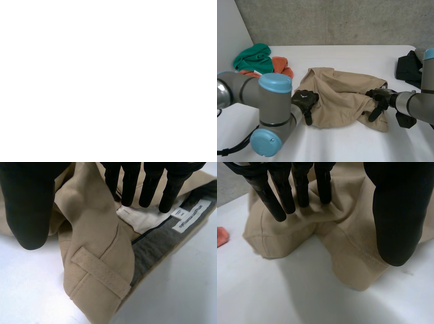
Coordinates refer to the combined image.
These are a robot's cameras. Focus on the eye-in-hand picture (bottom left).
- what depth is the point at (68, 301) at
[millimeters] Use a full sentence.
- The camera sees the point at (68, 301) at a depth of 178 mm.
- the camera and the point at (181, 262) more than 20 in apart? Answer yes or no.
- No
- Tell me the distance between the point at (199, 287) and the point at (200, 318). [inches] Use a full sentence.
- The point at (199, 287) and the point at (200, 318) are 1.5 in apart.
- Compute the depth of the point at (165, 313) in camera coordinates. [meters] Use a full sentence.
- The distance from the camera to the point at (165, 313) is 0.166 m.
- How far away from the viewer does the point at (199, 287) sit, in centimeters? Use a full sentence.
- Measured from the camera, the point at (199, 287) is 17.6 cm away.
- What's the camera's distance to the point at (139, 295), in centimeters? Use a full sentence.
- The camera is separated from the point at (139, 295) by 17.8 cm.
